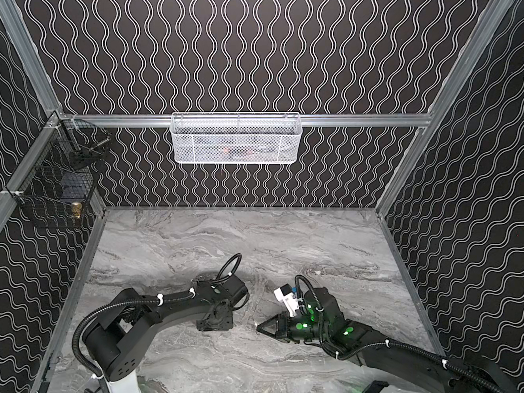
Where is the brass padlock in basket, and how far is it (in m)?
(76, 206), 0.822 m
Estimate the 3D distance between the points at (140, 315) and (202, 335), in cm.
41.9
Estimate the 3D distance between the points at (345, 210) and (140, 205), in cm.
86.4
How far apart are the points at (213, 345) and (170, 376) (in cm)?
14.6
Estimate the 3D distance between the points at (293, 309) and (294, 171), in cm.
58.6
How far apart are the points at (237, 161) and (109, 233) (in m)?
0.580
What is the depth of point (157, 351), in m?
0.865
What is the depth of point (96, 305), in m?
0.967
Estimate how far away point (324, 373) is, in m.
0.833
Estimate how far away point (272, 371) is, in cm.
83.4
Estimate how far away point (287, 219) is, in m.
1.199
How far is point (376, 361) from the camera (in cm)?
57.0
